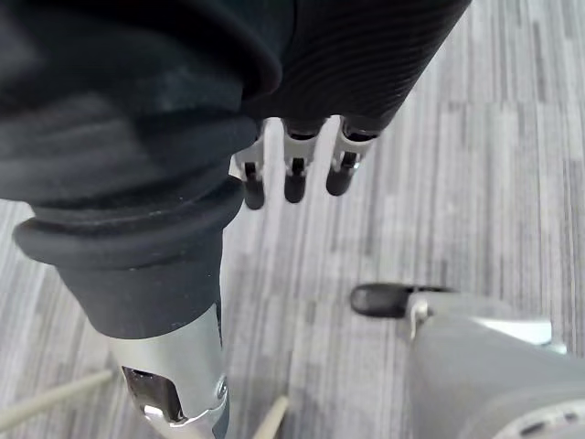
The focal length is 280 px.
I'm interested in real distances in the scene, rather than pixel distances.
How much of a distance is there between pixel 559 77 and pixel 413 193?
1.451 feet

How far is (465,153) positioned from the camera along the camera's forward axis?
610 mm

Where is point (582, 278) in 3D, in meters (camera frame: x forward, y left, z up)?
(0.519, -0.572, -0.089)

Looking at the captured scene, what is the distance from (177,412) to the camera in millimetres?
77

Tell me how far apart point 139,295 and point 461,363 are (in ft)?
0.787

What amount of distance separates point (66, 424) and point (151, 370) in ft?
2.655

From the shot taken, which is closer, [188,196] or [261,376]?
[188,196]

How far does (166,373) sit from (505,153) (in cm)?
76.1

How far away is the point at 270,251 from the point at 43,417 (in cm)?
64.5

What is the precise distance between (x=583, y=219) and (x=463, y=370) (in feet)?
1.954

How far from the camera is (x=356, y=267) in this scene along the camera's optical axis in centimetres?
58.7

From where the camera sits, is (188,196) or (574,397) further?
(574,397)

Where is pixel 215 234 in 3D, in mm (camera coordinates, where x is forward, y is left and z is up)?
(61, 15, -1)

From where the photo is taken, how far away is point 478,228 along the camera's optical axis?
57.0 cm

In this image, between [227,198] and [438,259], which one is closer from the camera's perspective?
[227,198]

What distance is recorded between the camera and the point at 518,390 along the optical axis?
0.499 feet

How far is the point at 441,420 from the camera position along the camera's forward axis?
0.180m

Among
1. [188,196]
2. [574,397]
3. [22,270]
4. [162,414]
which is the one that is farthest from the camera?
[22,270]

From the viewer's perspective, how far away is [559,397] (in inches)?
5.31

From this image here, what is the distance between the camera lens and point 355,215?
24.21 inches

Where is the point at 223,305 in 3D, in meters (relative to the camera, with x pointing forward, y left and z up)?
(0.617, 0.135, -0.165)

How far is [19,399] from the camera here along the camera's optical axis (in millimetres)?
651

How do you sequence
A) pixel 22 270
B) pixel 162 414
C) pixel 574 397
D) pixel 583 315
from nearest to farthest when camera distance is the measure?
1. pixel 162 414
2. pixel 574 397
3. pixel 583 315
4. pixel 22 270
